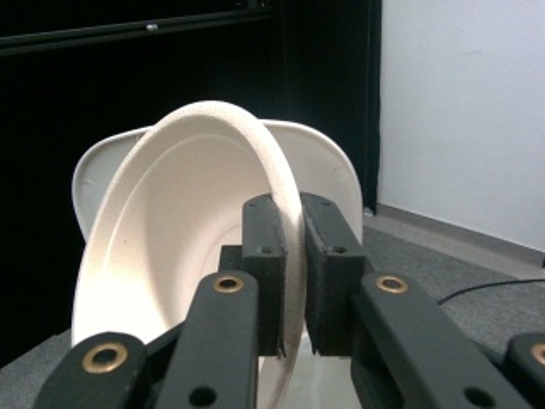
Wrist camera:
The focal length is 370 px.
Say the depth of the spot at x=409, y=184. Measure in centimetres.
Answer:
181.9 centimetres
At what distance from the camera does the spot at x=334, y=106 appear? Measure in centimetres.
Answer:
138.9 centimetres
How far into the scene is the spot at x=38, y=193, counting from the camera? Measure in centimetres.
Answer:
100.6 centimetres
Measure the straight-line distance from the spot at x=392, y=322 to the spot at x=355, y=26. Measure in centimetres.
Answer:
131.9 centimetres
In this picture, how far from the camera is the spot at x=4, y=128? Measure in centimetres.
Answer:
90.0 centimetres
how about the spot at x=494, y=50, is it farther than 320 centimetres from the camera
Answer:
no
